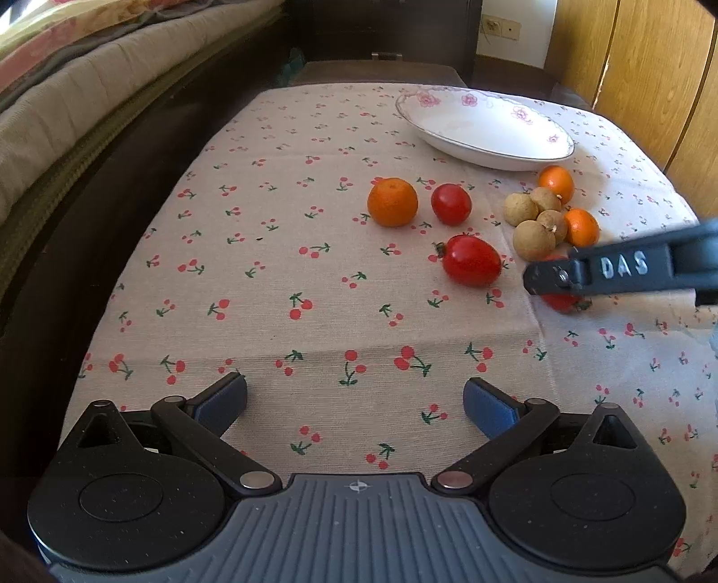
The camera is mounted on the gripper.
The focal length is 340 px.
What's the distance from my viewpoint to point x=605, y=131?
Roughly 36.2 cm
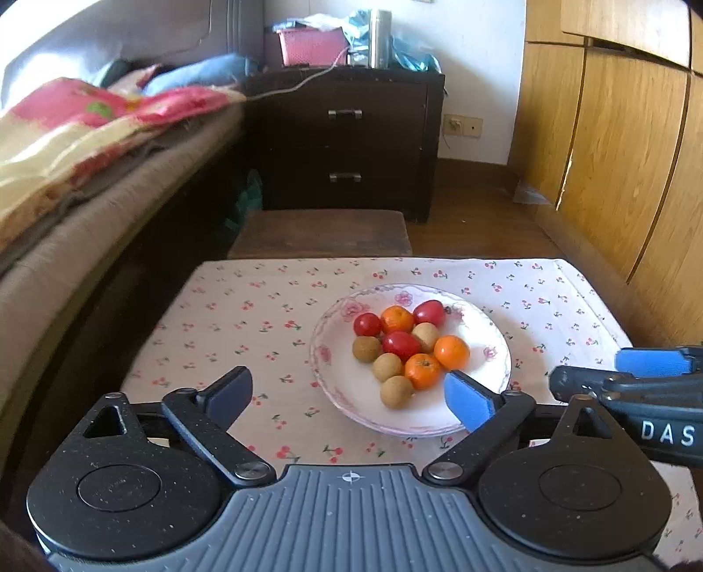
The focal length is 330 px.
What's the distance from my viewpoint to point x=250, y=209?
Roughly 88.5 cm
